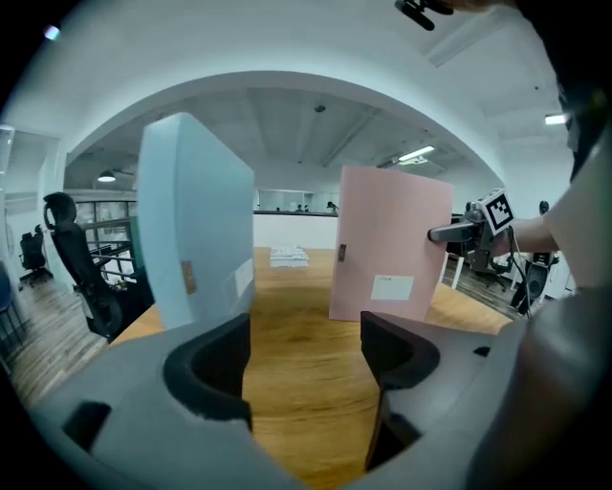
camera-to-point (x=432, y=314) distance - 288mm
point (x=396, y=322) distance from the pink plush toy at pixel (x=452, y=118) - Not found
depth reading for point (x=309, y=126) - 3310mm
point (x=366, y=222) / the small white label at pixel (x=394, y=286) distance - 143mm
